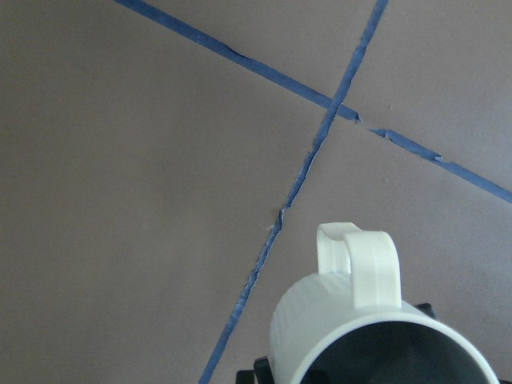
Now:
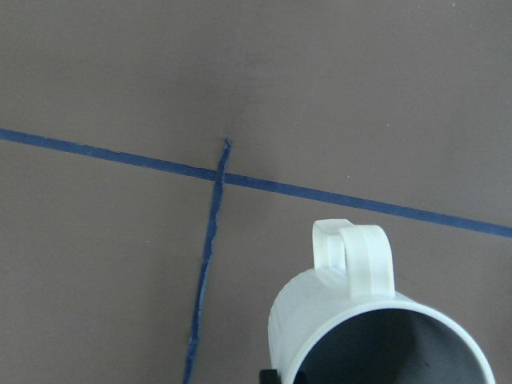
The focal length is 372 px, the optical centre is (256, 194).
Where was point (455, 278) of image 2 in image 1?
[149, 87]
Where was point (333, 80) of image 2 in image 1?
out of view
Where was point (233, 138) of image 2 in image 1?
out of view
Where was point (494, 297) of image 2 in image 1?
[192, 121]
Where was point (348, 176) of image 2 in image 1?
out of view
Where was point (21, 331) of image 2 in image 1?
out of view
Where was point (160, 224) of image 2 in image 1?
out of view
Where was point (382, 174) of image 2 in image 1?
out of view
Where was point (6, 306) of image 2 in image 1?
out of view
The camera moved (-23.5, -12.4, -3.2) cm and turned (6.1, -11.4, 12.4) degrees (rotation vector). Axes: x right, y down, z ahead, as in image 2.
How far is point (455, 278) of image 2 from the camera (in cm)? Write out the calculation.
In image 1: (149, 87)
Lens distortion: small
Corrected for the turn = (149, 87) rotated by (-6.1, 11.4, -12.4) degrees = (212, 148)
Shift in x = 212 - 455 = -243 px
Pixels from centre = 212 - 256 = -44 px
Depth = (focal length · move right - pixels from centre · move ahead) / shift = (372 · (-23.5) - (-44) · (-3.2)) / (-243) = (-8742 - 140.8) / (-243) = -8882.8 / (-243) = 36.6 cm
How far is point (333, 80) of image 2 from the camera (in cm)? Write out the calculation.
In image 1: out of view, so can't triangulate
Depth by eye ≈ 35.0 cm
